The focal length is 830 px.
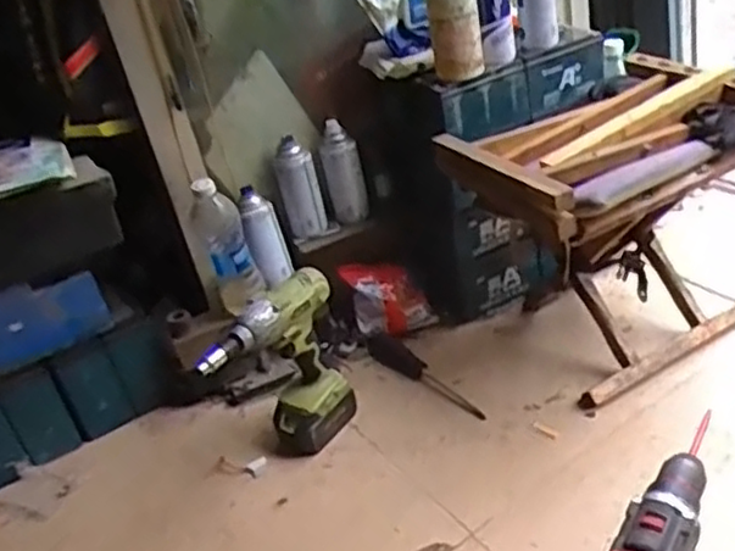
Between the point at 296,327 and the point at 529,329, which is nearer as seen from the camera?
the point at 296,327

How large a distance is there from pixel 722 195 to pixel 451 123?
681mm

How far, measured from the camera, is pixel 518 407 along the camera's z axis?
118.6 cm

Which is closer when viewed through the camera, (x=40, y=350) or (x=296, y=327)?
(x=296, y=327)

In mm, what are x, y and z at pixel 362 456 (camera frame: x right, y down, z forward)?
(-7, 254, 1163)

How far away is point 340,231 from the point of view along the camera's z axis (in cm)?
144.4

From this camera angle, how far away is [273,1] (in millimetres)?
1354

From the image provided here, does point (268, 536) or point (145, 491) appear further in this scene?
point (145, 491)

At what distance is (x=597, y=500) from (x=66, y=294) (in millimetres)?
808

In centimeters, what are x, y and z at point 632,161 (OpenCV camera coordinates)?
(35.4, -15.2, 109.5)

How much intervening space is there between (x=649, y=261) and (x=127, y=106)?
833 millimetres

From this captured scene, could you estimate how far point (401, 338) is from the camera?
1386 millimetres

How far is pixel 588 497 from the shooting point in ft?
3.388

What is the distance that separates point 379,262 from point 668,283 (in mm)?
487

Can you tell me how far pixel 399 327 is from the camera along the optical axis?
4.527ft

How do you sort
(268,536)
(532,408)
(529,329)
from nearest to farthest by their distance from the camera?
(268,536) → (532,408) → (529,329)

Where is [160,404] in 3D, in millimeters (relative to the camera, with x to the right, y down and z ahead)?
(-332, 206, 1344)

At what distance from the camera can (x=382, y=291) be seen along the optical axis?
139.2 cm

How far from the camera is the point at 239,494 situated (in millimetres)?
1134

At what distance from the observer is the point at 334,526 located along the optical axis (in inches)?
41.36

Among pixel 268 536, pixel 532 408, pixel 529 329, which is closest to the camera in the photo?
pixel 268 536

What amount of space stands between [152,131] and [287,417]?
49.2cm

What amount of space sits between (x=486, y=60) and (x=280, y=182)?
374 mm
